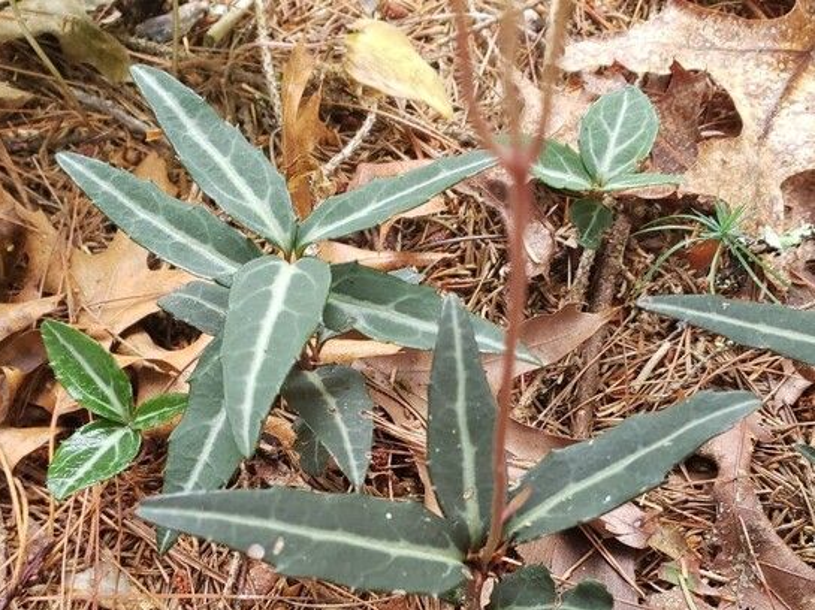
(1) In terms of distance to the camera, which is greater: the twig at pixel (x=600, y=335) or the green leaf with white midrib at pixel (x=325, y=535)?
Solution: the twig
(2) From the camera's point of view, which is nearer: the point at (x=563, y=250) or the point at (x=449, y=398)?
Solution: the point at (x=449, y=398)
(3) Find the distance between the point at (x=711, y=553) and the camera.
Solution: 27 centimeters
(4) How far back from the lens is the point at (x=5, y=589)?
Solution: 27 centimeters
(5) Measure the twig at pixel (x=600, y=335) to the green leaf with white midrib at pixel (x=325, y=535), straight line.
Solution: 10 centimeters
